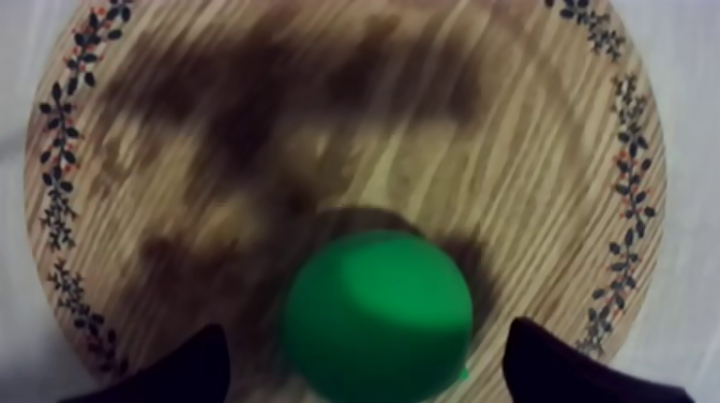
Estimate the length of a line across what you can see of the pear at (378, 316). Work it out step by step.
Actual size ≈ 6.9 cm
Endpoints: (281, 316), (471, 316)
Apparent size = 471 − 281 = 190 px
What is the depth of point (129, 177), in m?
0.167
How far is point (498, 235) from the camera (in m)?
0.176
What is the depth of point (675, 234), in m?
0.178
